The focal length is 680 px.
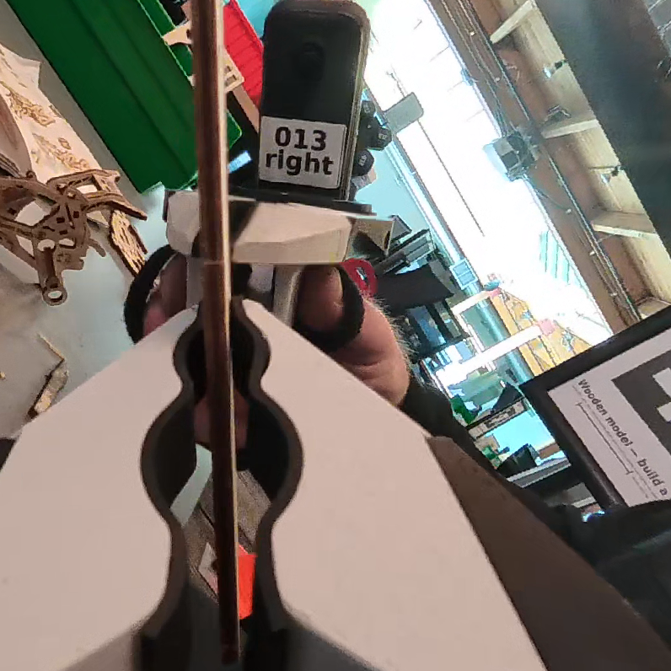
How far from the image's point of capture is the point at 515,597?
0.075 metres

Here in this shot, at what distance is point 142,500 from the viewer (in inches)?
3.14

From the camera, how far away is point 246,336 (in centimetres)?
12.0

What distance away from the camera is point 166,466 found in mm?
94

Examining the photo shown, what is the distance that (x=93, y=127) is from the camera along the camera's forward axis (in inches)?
25.08

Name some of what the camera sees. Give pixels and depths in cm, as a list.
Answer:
- green bin (90, 24): 60.6 cm
